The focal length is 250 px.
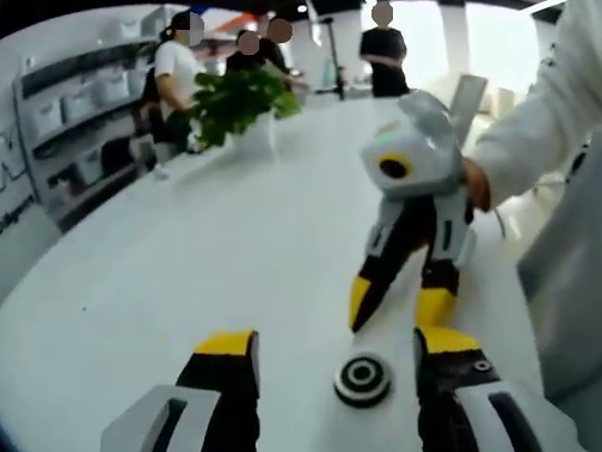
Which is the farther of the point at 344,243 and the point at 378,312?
the point at 344,243

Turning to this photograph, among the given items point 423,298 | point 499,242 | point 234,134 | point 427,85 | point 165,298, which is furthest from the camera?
point 427,85

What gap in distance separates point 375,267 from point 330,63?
2077 millimetres

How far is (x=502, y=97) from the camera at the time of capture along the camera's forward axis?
3.14m

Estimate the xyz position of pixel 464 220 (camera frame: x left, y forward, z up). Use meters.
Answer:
(-0.124, 0.165, 0.003)

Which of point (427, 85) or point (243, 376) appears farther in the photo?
point (427, 85)

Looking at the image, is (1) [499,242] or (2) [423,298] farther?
(1) [499,242]

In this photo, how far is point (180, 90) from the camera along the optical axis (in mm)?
1202

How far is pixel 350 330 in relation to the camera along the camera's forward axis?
215 mm

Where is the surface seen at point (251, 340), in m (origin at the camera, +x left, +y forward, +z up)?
(0.023, 0.102, -0.050)

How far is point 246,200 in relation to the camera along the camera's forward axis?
503 millimetres

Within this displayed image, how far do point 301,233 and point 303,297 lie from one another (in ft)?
0.39

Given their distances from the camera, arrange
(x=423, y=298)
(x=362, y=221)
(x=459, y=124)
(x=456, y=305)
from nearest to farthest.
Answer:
(x=423, y=298)
(x=456, y=305)
(x=362, y=221)
(x=459, y=124)

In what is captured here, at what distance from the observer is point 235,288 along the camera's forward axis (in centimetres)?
29.2

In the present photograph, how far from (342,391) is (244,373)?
10.7cm

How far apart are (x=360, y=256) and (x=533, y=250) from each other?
213 mm

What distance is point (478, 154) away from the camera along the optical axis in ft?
0.70

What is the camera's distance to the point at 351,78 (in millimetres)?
4496

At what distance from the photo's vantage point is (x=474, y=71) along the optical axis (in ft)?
11.26

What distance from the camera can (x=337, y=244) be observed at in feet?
1.07

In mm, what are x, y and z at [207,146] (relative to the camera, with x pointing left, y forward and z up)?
(423, 1036, 344)

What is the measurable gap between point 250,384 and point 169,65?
156.8 centimetres

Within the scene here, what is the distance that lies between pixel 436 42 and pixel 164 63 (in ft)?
16.22
